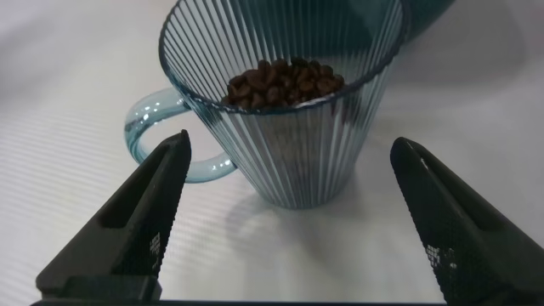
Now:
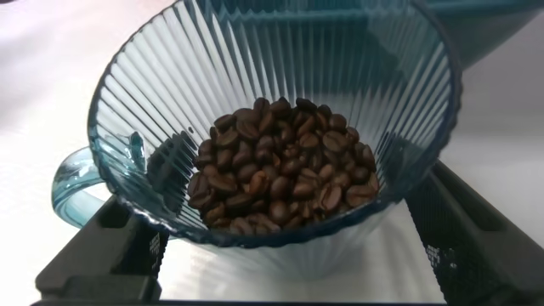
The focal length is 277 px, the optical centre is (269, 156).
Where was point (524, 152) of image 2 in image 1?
[482, 102]
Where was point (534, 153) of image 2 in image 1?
[489, 103]
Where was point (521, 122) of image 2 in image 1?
[480, 79]
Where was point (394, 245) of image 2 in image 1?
[376, 178]
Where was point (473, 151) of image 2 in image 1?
[441, 104]
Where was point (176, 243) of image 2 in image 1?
[197, 188]
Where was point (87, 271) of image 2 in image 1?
on the gripper
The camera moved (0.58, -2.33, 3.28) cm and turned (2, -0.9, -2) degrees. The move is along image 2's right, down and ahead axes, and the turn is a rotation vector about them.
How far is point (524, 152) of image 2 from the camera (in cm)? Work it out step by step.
In image 1: (482, 102)
Lens distortion: small
With the camera's turn undone = (482, 102) rotated by (-2, 0.9, 2) degrees = (489, 119)
Disparity in x = 489 - 524 = -35 px
Pixels from centre = 489 - 269 = 220 px
Depth = (focal length · move right - pixels from centre · move ahead) / disparity = (277 · 0.58 - 220 · 3.28) / (-35) = (160.66 - 721.6) / (-35) = -560.94 / (-35) = 16.0 cm
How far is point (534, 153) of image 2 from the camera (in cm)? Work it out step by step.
In image 1: (489, 103)
Lens distortion: small
With the camera's turn undone = (489, 103) rotated by (-2, 0.9, 2) degrees = (496, 120)
Disparity in x = 496 - 534 = -38 px
Pixels from centre = 496 - 269 = 227 px
Depth = (focal length · move right - pixels from centre · move ahead) / disparity = (277 · 0.58 - 227 · 3.28) / (-38) = (160.66 - 744.56) / (-38) = -583.9 / (-38) = 15.4 cm
